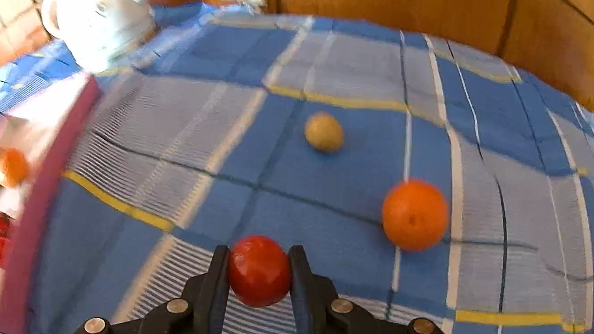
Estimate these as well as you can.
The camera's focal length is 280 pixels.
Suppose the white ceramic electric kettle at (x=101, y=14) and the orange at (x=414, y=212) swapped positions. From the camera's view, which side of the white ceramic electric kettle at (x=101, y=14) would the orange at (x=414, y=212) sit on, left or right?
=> left
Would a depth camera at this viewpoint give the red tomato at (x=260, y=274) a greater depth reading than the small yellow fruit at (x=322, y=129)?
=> no
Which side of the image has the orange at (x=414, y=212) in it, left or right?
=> right
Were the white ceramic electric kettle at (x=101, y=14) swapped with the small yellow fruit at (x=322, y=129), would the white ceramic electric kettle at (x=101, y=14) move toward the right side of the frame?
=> yes
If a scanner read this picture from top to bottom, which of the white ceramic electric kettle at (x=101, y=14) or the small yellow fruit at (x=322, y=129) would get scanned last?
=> the small yellow fruit
